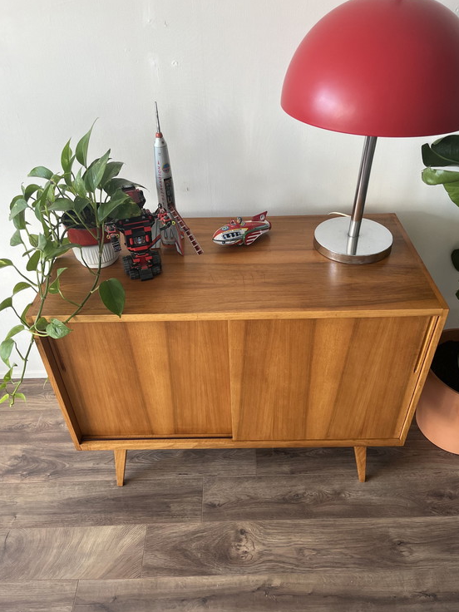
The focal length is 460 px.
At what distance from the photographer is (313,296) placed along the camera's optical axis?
106cm

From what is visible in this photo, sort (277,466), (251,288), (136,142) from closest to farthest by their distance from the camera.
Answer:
(251,288) < (136,142) < (277,466)

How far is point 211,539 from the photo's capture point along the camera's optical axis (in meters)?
1.35

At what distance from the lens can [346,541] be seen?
1334mm

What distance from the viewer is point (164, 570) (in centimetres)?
129

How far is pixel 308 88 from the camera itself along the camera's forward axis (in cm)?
85

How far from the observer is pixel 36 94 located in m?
1.22

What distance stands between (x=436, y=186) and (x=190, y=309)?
0.84 m

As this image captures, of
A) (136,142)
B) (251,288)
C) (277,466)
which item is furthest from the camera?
(277,466)

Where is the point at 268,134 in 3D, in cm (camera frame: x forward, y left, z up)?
(128, -11, 47)

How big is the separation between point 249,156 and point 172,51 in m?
0.33

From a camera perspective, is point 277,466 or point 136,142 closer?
point 136,142

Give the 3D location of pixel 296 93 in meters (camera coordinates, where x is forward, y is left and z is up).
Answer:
(0.88, -0.13, 0.40)

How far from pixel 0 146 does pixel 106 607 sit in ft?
4.25

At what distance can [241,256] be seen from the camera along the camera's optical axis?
1.21 metres

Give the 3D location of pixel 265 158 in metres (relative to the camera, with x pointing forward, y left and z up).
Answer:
(1.32, -0.10, 0.42)

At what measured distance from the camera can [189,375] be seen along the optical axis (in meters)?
1.18

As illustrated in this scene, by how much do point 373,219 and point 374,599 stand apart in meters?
1.03

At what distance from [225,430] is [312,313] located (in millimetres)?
507

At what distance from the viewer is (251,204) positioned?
141cm

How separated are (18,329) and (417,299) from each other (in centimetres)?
91

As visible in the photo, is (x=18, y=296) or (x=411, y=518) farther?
(x=18, y=296)

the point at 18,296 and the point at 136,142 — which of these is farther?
the point at 18,296
